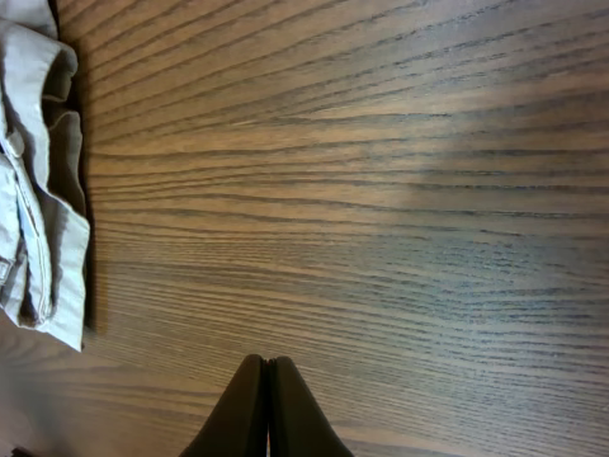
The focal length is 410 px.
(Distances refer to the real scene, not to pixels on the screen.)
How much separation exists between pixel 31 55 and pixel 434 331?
9.24 inches

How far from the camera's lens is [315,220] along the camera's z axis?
18.5 centimetres

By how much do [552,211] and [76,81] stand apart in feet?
0.755

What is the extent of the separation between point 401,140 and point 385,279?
0.061m

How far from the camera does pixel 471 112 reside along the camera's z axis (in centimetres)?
14.5

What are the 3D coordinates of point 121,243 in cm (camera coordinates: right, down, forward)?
(-11.5, 0.9, 24.9)

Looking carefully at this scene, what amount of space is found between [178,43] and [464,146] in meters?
0.128

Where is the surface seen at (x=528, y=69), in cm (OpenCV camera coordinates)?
(6.9, -5.0, 13.4)

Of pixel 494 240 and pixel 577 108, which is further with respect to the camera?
pixel 494 240

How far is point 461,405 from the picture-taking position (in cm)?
19.2

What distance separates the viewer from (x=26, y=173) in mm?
221

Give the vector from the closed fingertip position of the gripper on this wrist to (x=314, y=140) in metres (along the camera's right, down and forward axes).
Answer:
(0.013, -0.071, 0.077)

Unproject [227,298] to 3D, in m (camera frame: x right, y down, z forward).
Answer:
(-0.043, 0.039, 0.228)

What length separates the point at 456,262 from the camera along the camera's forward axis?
0.549 feet

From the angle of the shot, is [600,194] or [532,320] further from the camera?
[532,320]

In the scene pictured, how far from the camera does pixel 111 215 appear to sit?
0.796ft

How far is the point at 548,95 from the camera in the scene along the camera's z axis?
13.5cm

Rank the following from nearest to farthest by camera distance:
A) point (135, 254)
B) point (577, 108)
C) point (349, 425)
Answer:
point (577, 108) < point (349, 425) < point (135, 254)

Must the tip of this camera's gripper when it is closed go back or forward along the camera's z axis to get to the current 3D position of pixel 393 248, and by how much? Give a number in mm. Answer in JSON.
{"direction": "forward", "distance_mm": 81}

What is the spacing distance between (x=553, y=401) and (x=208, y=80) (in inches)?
7.74

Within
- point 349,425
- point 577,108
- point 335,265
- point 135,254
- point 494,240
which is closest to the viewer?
point 577,108

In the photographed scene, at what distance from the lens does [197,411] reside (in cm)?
28.7

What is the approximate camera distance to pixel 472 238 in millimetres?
161

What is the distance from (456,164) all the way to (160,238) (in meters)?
0.161

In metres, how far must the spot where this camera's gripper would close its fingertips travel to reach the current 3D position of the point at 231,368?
0.169

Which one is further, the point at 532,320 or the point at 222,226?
the point at 222,226

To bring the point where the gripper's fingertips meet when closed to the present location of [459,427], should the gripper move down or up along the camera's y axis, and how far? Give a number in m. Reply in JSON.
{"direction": "down", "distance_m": 0.058}
